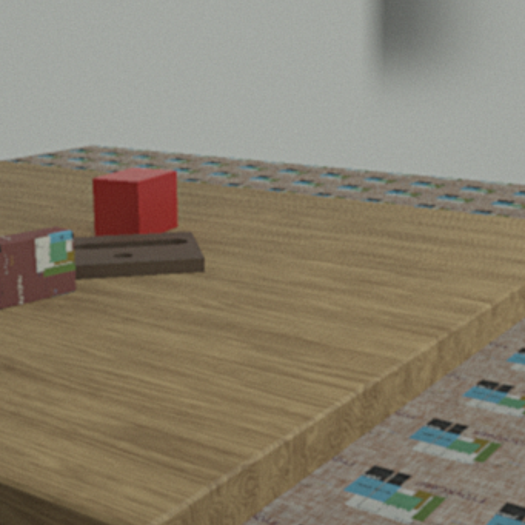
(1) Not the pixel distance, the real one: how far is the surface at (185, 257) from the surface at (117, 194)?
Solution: about 5.5 in
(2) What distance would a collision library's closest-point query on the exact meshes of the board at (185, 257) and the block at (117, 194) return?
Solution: about 0.8 in
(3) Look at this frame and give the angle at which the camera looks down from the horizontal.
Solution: about 15 degrees
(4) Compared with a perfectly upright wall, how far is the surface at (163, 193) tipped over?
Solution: about 0 degrees
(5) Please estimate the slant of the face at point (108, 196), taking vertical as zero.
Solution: about 0 degrees
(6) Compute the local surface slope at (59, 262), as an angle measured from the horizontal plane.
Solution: about 90 degrees
